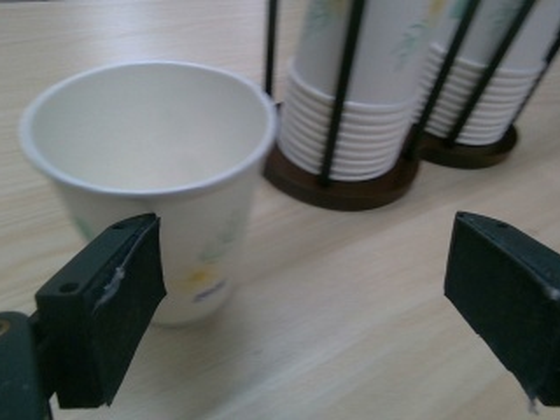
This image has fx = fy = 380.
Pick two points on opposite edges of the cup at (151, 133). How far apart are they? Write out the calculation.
Real span ~ 8.0 cm
Edges: (103, 69), (238, 250)
Span in the image = sqrt((238 - 103)**2 + (250 - 69)**2) = 226 px
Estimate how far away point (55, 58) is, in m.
0.30
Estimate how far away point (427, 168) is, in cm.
24.9
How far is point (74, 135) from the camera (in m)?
0.13
